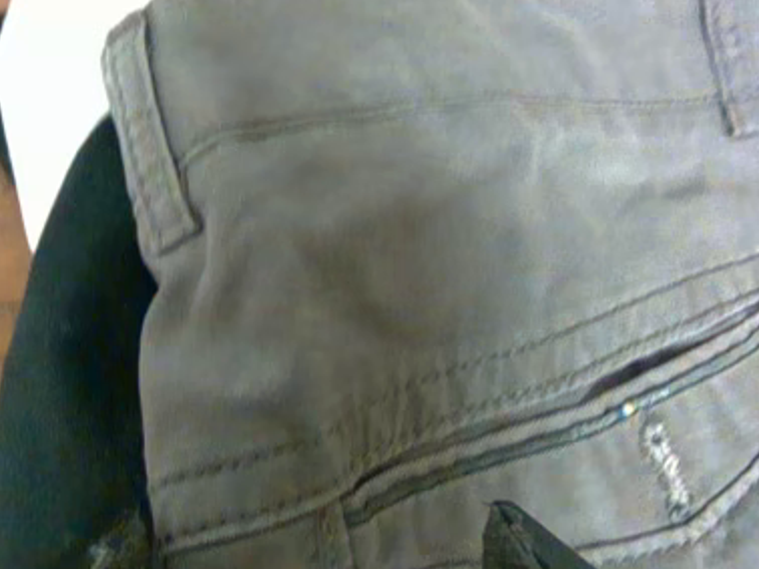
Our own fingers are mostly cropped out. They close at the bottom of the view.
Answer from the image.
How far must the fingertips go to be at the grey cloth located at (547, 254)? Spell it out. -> four inches
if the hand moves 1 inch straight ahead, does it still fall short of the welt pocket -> yep
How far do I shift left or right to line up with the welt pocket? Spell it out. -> three inches to the right
